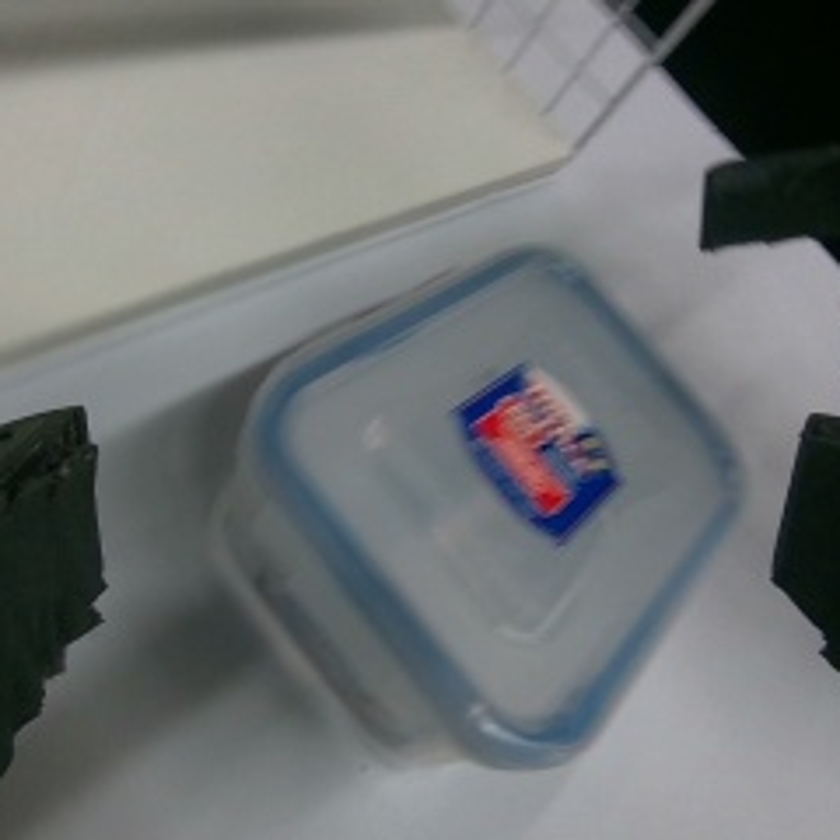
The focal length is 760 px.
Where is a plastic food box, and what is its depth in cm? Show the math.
Location: (477, 502)
Opposite edges: (325, 333), (621, 683)
Apparent size = √((621 - 325)² + (683 - 333)²) = 458 px
Actual size ≈ 9.2 cm
Distance = focal length × actual size / apparent size = 760 × 9.2 / 458 = 15.3 cm
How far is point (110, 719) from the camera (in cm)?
15.2
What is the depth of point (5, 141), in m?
0.19
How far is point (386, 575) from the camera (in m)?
0.14
